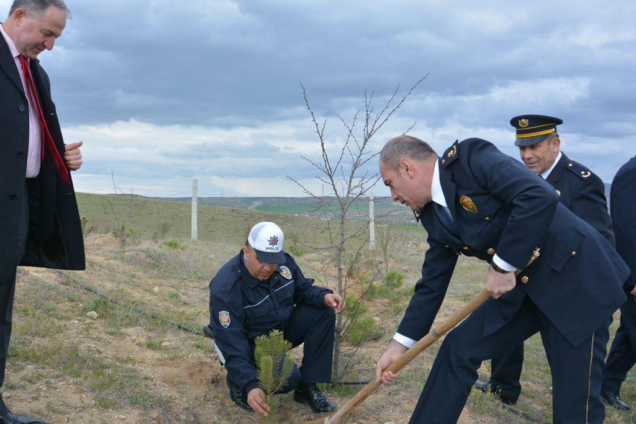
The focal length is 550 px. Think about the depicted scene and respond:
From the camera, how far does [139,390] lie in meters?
3.98

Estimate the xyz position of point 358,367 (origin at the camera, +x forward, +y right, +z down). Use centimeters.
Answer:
(483, 36, 137)

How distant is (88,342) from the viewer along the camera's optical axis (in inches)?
179

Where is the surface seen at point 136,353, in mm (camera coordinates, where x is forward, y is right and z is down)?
(4645, -1528, 1195)

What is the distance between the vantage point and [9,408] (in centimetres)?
341

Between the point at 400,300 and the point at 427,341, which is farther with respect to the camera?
the point at 400,300

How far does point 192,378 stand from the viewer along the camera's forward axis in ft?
14.4

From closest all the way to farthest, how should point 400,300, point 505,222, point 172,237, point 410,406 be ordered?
1. point 505,222
2. point 410,406
3. point 400,300
4. point 172,237

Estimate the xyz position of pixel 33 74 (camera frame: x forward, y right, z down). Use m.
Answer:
(2.99, -1.54, -0.75)

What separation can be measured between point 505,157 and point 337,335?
233 centimetres

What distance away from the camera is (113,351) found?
14.9 ft

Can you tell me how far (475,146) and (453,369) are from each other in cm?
112

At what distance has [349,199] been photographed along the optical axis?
13.8 ft

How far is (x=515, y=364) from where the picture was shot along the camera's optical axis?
414 centimetres

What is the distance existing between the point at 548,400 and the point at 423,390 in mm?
2257

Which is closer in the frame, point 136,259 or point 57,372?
point 57,372

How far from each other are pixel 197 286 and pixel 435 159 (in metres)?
5.29

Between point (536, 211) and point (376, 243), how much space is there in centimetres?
1082

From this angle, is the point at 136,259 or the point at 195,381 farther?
the point at 136,259

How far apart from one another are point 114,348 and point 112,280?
1.97 meters

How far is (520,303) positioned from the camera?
2.71 metres

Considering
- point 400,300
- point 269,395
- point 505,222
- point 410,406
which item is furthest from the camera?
point 400,300

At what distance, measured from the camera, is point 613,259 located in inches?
108
